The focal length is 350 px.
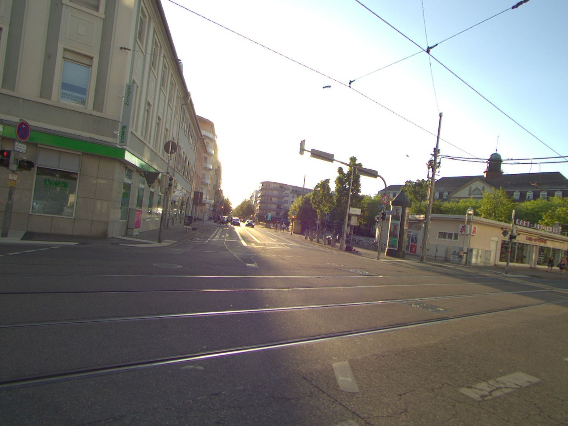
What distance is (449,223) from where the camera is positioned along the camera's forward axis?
31.7 m

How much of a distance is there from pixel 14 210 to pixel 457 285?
17221 millimetres

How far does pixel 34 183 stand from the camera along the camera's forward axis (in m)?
13.3

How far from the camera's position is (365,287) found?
1040cm

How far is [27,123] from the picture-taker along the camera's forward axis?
13.2 m

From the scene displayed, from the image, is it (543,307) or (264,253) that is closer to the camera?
(543,307)

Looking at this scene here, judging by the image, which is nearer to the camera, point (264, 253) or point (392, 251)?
point (264, 253)

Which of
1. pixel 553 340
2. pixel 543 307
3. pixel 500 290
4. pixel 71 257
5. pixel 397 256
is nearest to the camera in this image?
pixel 553 340

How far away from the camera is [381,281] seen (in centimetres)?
1201

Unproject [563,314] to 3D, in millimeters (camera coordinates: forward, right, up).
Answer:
(9759, 7812, -2740)

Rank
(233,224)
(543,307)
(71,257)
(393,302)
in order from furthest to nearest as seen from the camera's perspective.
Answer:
(233,224)
(543,307)
(71,257)
(393,302)

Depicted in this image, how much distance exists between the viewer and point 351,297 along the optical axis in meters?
8.41

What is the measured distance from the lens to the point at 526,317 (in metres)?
8.73

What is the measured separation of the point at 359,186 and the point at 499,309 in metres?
24.3

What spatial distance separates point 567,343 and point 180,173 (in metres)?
31.0

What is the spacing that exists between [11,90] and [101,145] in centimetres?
337

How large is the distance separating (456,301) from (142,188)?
54.9 feet

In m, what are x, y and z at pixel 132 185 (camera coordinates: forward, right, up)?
(17.56, -7.60, 1.32)

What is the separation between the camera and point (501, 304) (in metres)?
10.3

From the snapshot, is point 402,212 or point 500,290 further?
point 402,212

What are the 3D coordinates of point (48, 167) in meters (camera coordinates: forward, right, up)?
(13.12, -8.80, 1.63)

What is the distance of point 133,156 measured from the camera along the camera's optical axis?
57.2 feet

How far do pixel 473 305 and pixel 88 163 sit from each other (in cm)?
1463
